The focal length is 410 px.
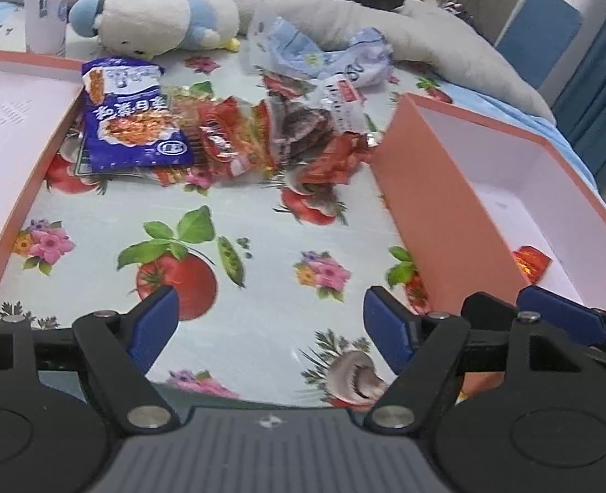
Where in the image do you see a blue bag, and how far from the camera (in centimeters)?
[132,116], 40.2 centimeters

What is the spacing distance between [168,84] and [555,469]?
58.5 cm

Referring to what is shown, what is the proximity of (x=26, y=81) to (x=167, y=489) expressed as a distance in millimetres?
556

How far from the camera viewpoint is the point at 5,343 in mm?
76

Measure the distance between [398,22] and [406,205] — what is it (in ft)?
1.881

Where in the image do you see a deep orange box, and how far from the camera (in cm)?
(439,205), 40.9 cm

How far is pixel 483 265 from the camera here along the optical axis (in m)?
0.343

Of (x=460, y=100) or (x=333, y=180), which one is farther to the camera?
(x=460, y=100)

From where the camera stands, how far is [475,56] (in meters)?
0.889

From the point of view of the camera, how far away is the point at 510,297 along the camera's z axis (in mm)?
309

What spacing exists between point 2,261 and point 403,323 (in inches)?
12.03

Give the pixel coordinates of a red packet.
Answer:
(531, 263)

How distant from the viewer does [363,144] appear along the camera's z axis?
524 mm

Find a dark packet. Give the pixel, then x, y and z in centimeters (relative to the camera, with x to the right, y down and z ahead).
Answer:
(301, 122), at (-0.1, -14.8, 47.8)

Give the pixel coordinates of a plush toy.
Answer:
(157, 16)

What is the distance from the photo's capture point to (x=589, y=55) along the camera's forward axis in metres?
1.862

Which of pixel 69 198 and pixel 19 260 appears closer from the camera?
pixel 19 260

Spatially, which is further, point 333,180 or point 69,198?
point 333,180

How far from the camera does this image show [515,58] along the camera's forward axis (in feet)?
5.524

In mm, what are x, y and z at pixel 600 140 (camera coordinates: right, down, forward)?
(1778, -555, 1916)

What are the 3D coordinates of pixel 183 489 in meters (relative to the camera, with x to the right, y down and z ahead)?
(-0.015, 0.033, 0.047)

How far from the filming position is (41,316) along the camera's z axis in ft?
0.869
